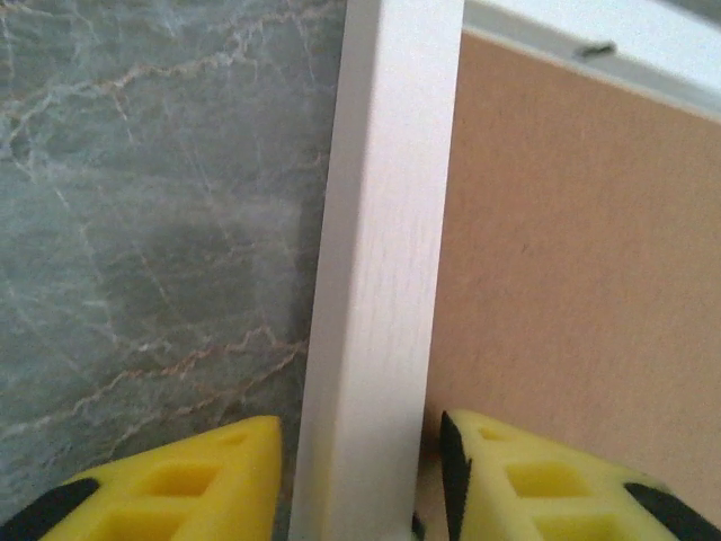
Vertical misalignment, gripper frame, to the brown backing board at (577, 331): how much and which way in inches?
You need 0.2 in up.
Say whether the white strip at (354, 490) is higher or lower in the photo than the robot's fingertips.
The white strip at (354, 490) is lower in the photo.
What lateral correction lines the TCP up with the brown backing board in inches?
2.3 in right.
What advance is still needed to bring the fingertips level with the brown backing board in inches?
Close to 1.3 in.
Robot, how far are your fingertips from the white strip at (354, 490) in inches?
It's 0.5 in.
